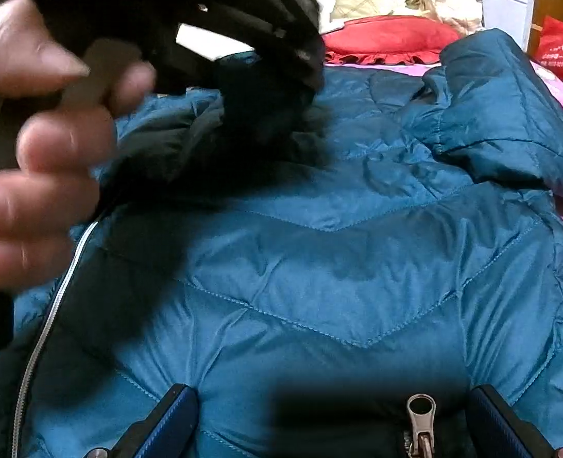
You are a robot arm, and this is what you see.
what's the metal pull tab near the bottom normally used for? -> opening and closing a zipper
Need depth of the spot at <538, 454> from the camera. Use cm. Number only. -> 4.3
Which lies at a shorter distance from the camera: the teal quilted jacket at <352, 251> or the spot at <483, 49>? -> teal quilted jacket at <352, 251>
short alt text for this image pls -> Hand and gripper over a blue puffer jacket
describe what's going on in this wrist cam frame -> A blue quilted jacket is spread out and fills most of the view. A hand and a blurry black object are close to the camera at the upper left, and two dark gripper tips show at the bottom edge. Some red items are in the background at the top.
